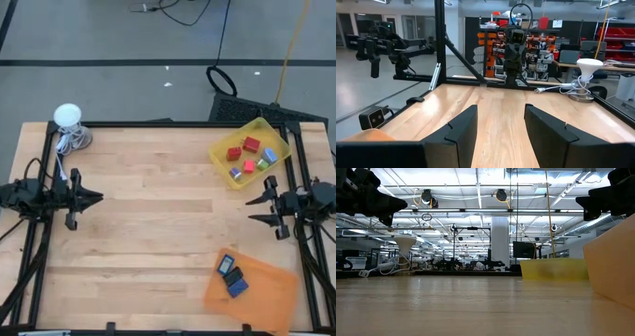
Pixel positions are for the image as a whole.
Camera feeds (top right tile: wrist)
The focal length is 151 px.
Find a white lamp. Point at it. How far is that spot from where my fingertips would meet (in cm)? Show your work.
Where the fingertips would meet: at (500, 111), depth ~ 10.9 cm
White lamp: at (587, 65), depth ~ 60.5 cm
Forward = object depth - fingertip depth = 60.5 - 10.9 = 49.6 cm
Right of the fingertips ~ 39.9 cm
Down from the fingertips ~ -9.9 cm
Total distance = sqrt(forward**2 + right**2 + down**2) = sqrt(49.6**2 + 39.9**2 + (-9.9)**2) = 64.4 cm
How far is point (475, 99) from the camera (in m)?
0.614
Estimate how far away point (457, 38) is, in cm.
490.6
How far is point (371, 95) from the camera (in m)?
2.553
